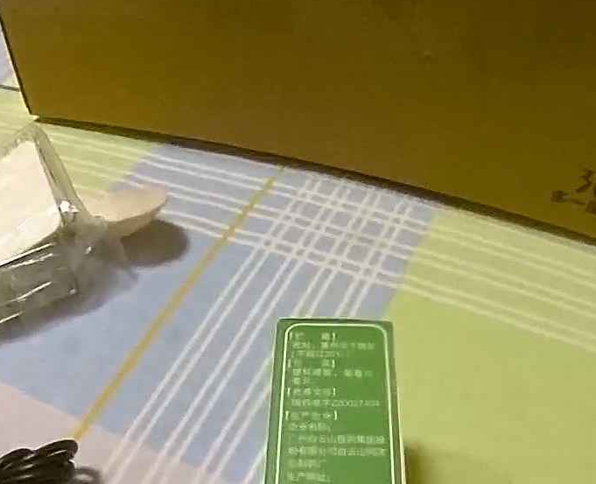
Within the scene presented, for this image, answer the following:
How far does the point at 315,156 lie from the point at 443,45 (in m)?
0.085

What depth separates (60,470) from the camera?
0.568 ft

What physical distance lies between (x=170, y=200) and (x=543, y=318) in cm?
16.6

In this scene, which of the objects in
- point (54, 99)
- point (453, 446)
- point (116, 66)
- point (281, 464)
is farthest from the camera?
point (54, 99)

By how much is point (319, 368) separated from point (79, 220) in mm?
133

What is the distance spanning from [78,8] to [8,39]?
0.192ft

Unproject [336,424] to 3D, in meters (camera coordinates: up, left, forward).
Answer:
(-0.036, -0.008, 0.125)

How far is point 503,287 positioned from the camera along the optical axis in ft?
0.810

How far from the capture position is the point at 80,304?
0.804 ft

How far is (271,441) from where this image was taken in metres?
0.123

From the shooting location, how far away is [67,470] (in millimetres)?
176

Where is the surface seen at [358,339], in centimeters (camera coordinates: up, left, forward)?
(-2.1, -1.3, 14.0)

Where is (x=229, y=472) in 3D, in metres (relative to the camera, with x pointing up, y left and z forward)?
(-0.070, 0.021, 0.191)

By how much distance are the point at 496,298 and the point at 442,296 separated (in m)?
0.021

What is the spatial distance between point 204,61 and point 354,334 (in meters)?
0.181

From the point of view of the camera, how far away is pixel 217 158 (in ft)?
1.027

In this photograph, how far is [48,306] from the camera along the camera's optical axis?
245 millimetres

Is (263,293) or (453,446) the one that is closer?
(453,446)

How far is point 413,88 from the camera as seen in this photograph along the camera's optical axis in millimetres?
252

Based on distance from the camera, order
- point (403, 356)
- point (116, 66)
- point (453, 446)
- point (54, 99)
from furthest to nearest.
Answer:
point (54, 99) > point (116, 66) > point (403, 356) > point (453, 446)

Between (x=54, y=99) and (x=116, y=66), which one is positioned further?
(x=54, y=99)

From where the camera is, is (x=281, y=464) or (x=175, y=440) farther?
(x=175, y=440)

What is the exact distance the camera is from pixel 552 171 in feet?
0.821
